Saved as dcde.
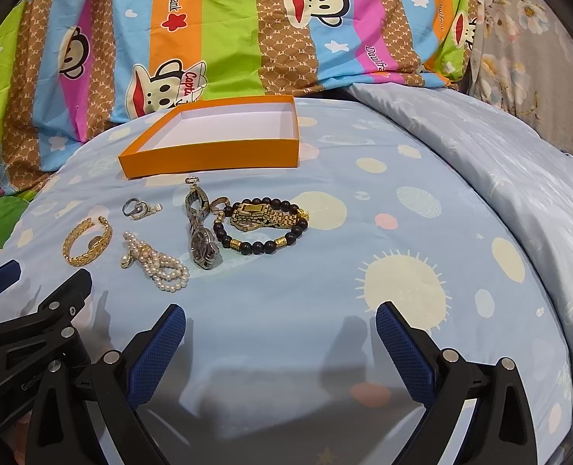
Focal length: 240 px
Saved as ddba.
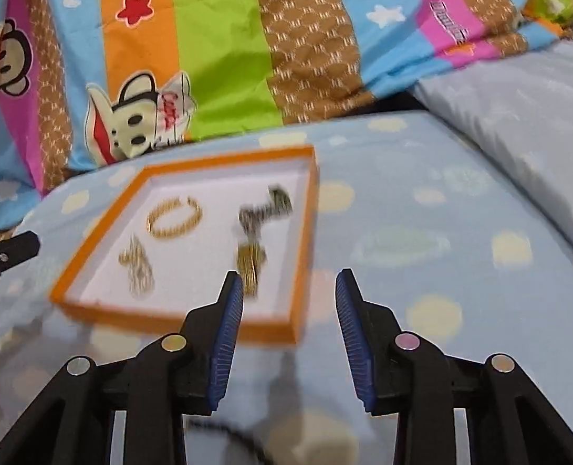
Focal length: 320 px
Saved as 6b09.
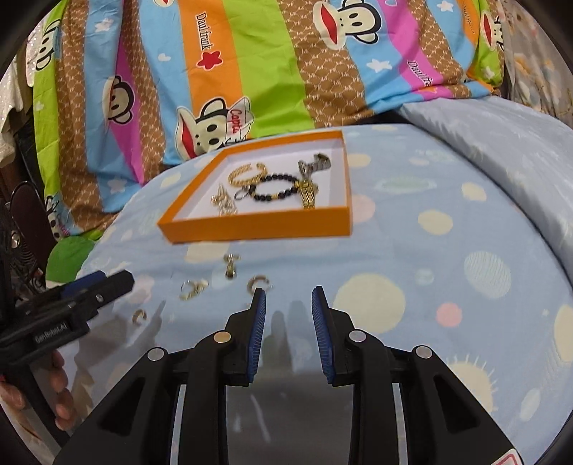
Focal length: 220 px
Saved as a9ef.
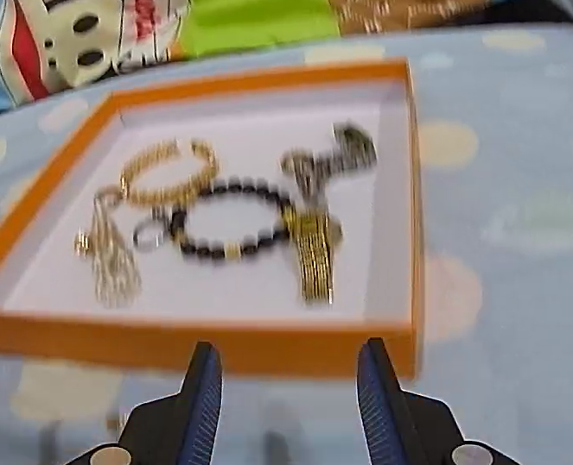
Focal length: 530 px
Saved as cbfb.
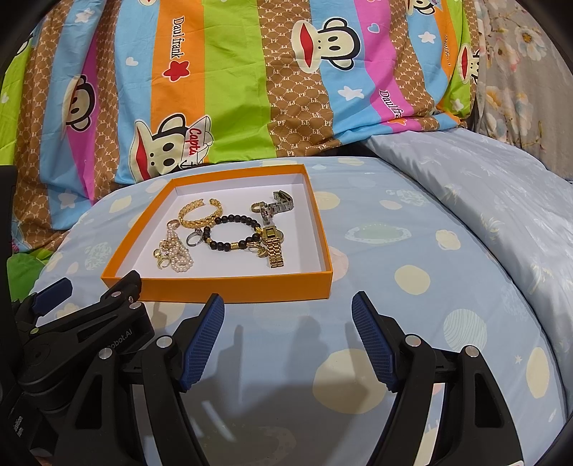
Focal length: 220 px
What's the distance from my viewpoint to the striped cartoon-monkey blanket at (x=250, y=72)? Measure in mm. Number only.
403
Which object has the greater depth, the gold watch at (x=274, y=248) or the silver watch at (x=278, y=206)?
silver watch
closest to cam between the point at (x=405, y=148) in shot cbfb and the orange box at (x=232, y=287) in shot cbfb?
orange box at (x=232, y=287) in shot cbfb
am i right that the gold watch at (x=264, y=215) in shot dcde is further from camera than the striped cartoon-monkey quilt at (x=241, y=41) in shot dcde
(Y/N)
N.
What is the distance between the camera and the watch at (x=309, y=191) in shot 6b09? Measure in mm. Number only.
237
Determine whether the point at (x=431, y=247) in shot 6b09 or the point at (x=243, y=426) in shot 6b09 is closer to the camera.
point at (x=243, y=426) in shot 6b09
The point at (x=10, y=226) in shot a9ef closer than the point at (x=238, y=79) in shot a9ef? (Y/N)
Y.
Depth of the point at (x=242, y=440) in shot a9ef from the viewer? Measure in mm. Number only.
175
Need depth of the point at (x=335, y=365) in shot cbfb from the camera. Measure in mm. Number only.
127
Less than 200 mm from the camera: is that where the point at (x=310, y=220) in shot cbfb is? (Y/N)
N.
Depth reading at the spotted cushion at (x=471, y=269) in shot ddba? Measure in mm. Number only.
202
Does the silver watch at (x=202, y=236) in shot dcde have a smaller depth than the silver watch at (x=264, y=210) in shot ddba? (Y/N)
Y.
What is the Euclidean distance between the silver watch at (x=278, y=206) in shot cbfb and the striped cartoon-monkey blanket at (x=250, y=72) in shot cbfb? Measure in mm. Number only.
387
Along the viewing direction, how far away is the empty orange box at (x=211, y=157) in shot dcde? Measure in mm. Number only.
228
